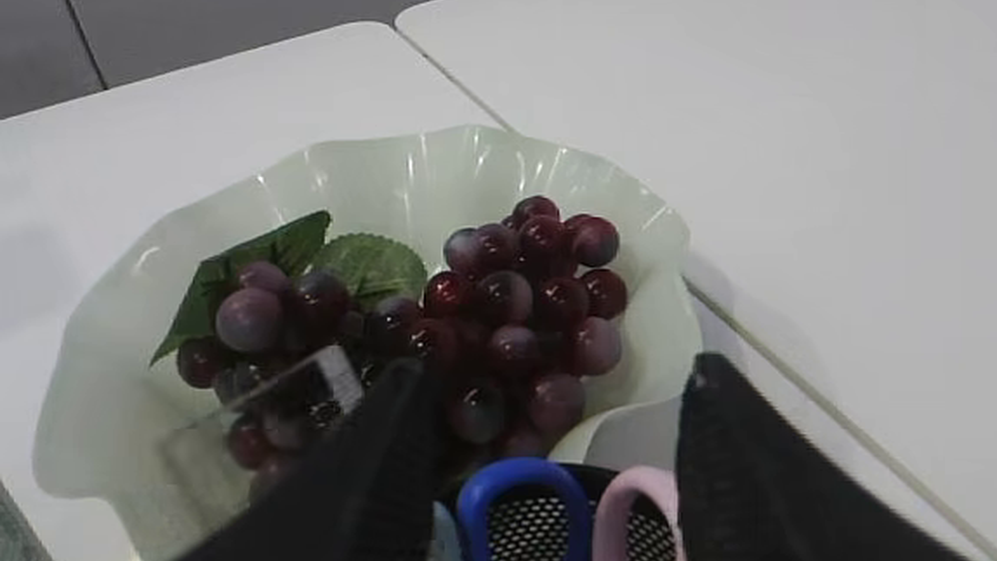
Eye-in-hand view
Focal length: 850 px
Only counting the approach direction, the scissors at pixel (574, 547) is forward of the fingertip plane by 2.2 cm.
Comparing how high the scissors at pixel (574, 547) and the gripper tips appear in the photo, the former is lower.
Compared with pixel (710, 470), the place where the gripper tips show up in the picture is higher.
